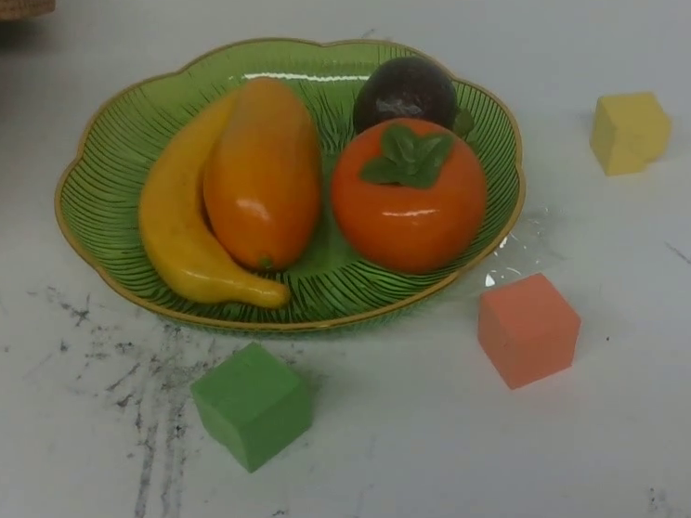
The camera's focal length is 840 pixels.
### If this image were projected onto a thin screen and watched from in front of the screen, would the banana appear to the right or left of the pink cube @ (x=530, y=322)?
left

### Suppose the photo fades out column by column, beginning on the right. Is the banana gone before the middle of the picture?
no

